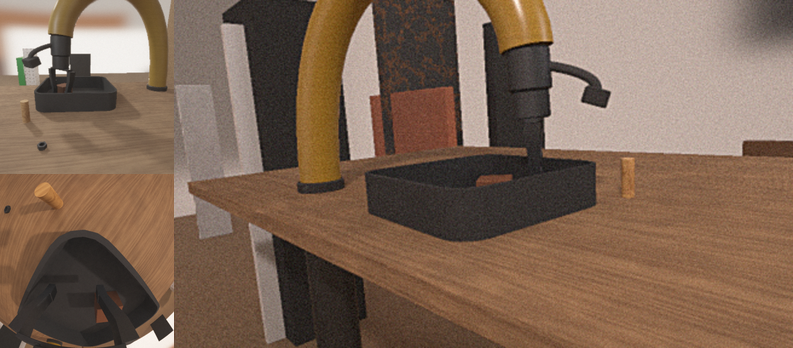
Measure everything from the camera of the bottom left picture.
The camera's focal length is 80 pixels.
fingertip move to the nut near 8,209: Left by 14.7 centimeters, up by 14.9 centimeters, forward by 3.2 centimeters.
